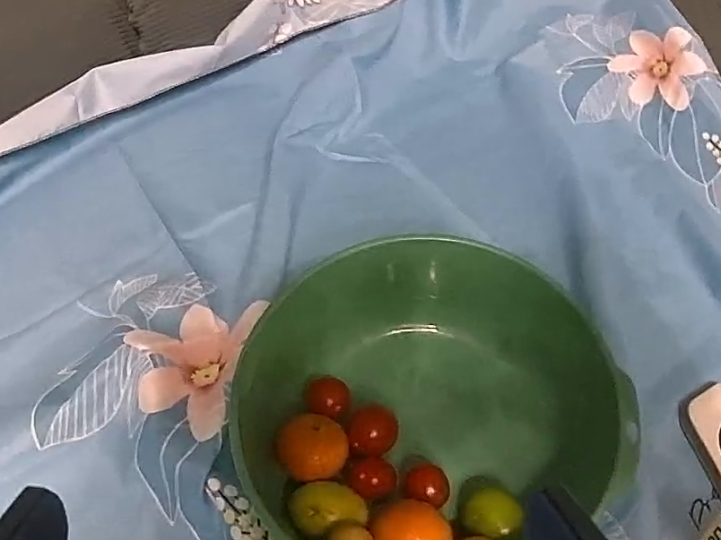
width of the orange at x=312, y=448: 4 centimeters
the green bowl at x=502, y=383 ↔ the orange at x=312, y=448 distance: 13 centimeters
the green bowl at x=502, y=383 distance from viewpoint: 34 centimeters
